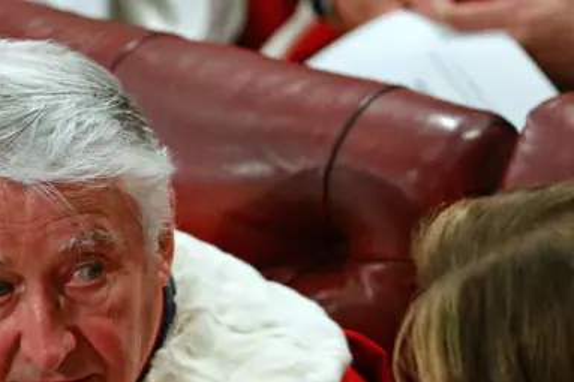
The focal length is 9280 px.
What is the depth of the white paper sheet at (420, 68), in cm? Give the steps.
Edges: (349, 33), (557, 94)
Actual size ≈ 14.5 cm
Size in pixels = √((557 − 349)² + (94 − 33)²) = 217 px
Distance from the camera = focal length × actual size ÷ size in pixels = 9280 × 14.5 ÷ 217 = 620.1 cm
